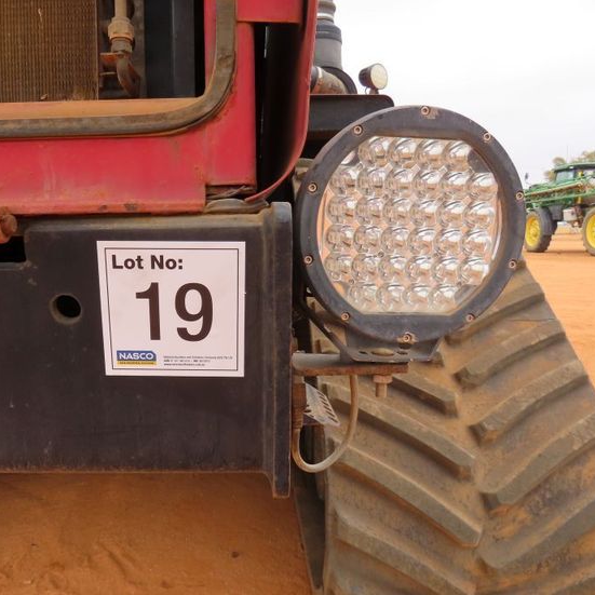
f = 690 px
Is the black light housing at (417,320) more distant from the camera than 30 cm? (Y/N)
Y.
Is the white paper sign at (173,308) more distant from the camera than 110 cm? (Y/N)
N.
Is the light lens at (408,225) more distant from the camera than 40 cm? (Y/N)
Y.
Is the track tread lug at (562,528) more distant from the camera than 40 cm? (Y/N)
Y.
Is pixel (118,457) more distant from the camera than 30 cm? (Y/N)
Y.
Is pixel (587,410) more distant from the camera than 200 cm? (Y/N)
N.
